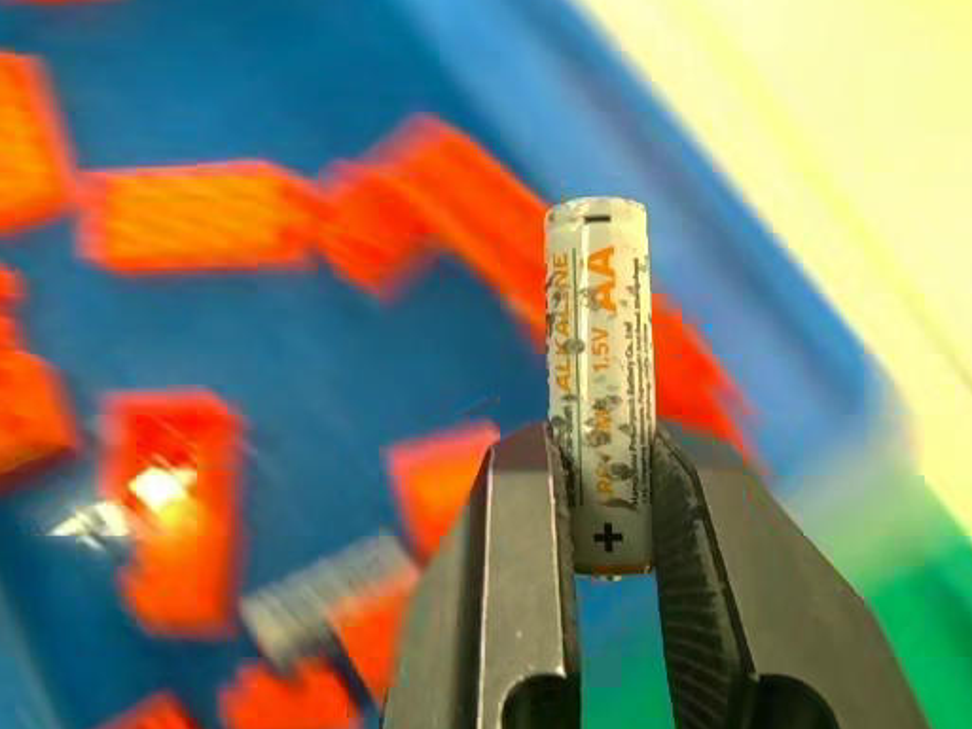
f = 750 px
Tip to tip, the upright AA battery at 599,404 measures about five centimetres.
